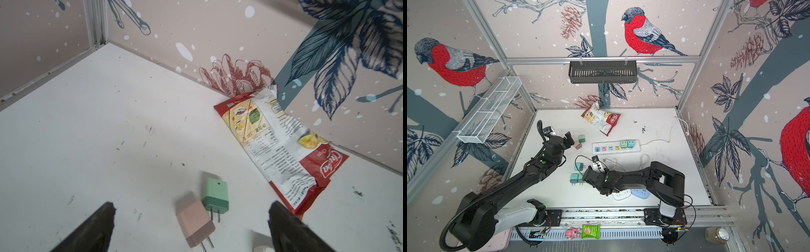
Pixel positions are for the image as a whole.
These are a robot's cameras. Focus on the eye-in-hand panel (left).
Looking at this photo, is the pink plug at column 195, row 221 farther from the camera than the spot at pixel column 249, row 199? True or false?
False
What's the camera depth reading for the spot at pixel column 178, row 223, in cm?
25.4
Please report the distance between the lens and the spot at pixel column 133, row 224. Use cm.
23.2
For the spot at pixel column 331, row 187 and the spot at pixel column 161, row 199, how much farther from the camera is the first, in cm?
16.0
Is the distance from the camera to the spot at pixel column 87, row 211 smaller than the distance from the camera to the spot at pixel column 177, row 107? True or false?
True
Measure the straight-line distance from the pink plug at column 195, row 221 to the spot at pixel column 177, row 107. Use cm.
24.2
